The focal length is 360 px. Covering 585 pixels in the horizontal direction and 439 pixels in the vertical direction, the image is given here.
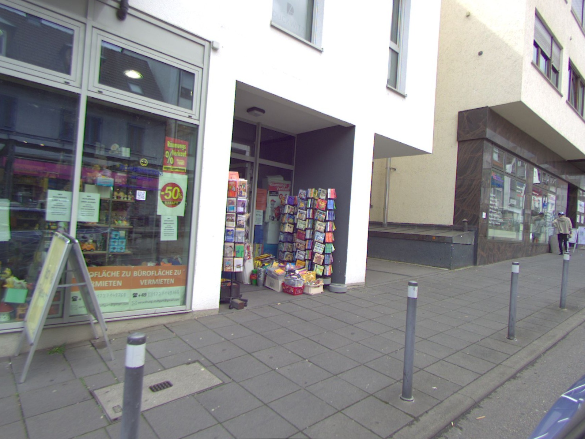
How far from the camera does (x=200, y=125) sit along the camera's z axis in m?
4.59

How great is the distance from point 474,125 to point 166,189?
9495mm

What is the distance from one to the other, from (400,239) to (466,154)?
122 inches

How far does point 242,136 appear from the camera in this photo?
27.9ft

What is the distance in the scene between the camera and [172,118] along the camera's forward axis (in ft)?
14.4

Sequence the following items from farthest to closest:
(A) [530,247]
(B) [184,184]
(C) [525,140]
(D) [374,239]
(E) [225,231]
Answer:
(A) [530,247] > (C) [525,140] > (D) [374,239] > (E) [225,231] > (B) [184,184]

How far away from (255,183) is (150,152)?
10.4ft

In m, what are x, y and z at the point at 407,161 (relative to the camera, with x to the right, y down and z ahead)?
(3.86, -1.88, 12.27)

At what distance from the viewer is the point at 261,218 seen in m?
7.95

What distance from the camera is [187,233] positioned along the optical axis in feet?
15.0

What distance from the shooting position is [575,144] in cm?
1412

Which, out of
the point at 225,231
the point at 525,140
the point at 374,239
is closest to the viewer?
the point at 225,231

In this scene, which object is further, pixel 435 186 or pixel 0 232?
pixel 435 186

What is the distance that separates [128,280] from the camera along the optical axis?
7.48 meters

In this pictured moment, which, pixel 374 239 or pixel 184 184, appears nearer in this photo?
pixel 184 184

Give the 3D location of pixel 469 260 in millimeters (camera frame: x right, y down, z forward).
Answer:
(4906, 1089, 10227)

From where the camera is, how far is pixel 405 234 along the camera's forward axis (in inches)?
418

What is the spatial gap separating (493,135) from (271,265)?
7988 millimetres

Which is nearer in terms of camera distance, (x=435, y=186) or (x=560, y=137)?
(x=435, y=186)

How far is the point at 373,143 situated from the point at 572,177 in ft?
44.9

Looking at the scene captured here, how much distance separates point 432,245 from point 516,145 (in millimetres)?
4973

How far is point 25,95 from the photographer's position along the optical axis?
3.32 meters

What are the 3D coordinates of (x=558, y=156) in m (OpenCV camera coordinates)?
(11.33, -2.60, 15.82)
